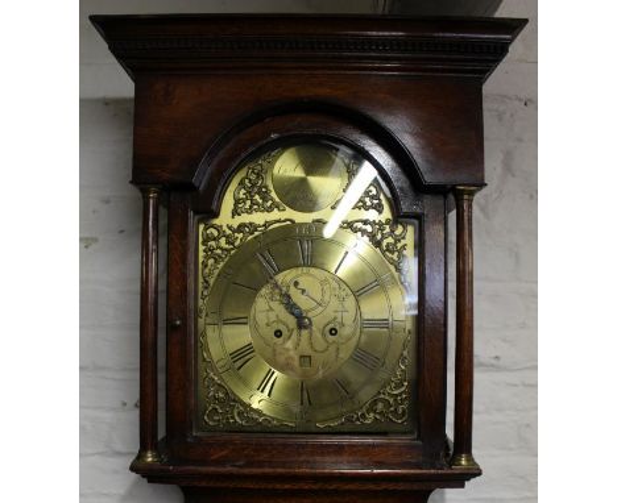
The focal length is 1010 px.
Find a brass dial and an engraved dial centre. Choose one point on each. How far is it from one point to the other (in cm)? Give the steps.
Brass dial: pixel (305, 299), depth ~ 145.1 cm
Engraved dial centre: pixel (306, 325), depth ~ 144.8 cm
Gap across the image ~ 3.8 cm
Depth gap = 145.1 - 144.8 = 0.3 cm
Straight-line distance = sqrt(gap across the image**2 + depth gap**2) = sqrt(3.8**2 + 0.3**2) = 3.8 cm
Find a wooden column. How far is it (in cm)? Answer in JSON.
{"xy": [464, 328], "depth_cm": 142.9}
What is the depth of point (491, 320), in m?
1.667
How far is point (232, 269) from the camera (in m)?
1.460
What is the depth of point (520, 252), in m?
1.674
